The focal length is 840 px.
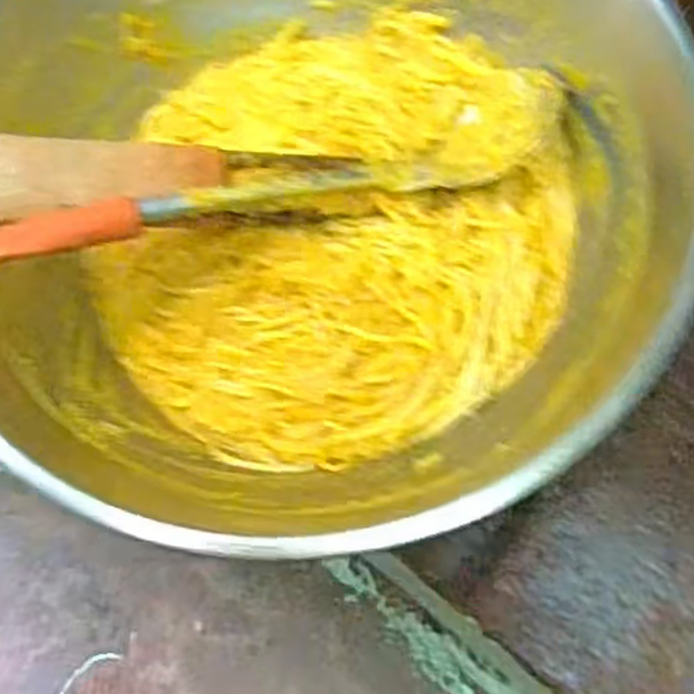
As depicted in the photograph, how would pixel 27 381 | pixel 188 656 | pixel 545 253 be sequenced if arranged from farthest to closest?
pixel 188 656, pixel 545 253, pixel 27 381

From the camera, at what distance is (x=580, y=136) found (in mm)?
557

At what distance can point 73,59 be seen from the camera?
1.909ft

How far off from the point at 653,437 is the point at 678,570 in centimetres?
9.1

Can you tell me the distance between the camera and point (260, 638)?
1.17 metres

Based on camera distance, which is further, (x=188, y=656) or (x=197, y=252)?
(x=188, y=656)

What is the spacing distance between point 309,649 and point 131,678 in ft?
0.80

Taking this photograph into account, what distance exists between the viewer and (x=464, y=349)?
20.93 inches

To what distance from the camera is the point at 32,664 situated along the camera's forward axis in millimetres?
1188

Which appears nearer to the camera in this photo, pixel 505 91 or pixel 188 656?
pixel 505 91

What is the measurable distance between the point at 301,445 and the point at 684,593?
0.28 meters

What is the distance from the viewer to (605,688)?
555mm

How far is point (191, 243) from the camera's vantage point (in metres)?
0.57

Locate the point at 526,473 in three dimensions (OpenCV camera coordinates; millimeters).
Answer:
(90, 62, 418)

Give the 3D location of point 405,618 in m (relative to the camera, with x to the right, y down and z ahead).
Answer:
(0.081, 0.369, 1.163)

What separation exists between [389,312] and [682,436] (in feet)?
0.76

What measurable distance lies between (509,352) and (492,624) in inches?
7.53

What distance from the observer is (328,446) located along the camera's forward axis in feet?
1.74

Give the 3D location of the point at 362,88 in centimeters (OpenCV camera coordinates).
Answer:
(1.2, -18.5, 59.5)

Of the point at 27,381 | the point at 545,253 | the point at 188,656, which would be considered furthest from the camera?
the point at 188,656

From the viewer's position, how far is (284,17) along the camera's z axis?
63.4 cm

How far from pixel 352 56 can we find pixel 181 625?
85.0 centimetres

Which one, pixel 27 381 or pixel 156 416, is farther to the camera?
pixel 156 416
